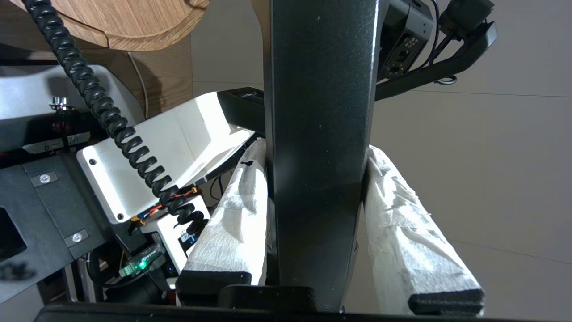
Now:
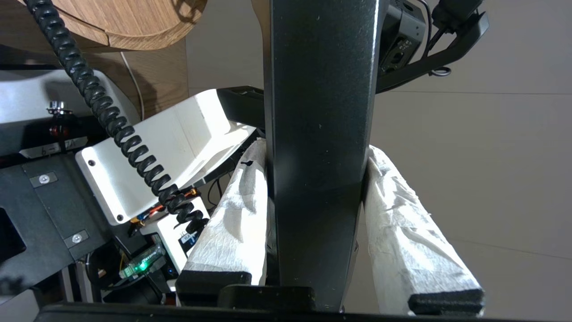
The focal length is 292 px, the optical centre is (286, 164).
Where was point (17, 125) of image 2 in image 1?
[20, 121]
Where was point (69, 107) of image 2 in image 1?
[72, 103]
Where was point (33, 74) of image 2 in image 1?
[36, 70]
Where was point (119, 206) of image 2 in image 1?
[119, 205]
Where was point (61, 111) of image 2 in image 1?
[64, 107]
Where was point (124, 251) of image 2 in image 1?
[124, 249]
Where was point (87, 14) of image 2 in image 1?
[86, 16]
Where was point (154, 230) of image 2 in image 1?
[155, 229]
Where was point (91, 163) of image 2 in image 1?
[92, 161]
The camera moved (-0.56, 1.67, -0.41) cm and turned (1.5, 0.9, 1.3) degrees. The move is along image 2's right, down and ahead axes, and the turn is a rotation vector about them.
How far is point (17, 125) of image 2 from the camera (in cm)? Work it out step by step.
Match in image 1: (20, 121)
Lens distortion: small
Without the rotation = (20, 121) rotated by (-1.5, -0.9, -1.3) degrees = (12, 134)
Shift in y = 134 − 125 = 9 px, too small to triangulate
Depth by eye ≈ 53.2 cm
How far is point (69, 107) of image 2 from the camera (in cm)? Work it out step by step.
Match in image 1: (72, 103)
Lens distortion: small
Without the rotation = (72, 103) rotated by (-1.5, -0.9, -1.3) degrees = (65, 115)
Shift in y = 115 − 107 = 8 px, too small to triangulate
Depth by eye ≈ 60.6 cm
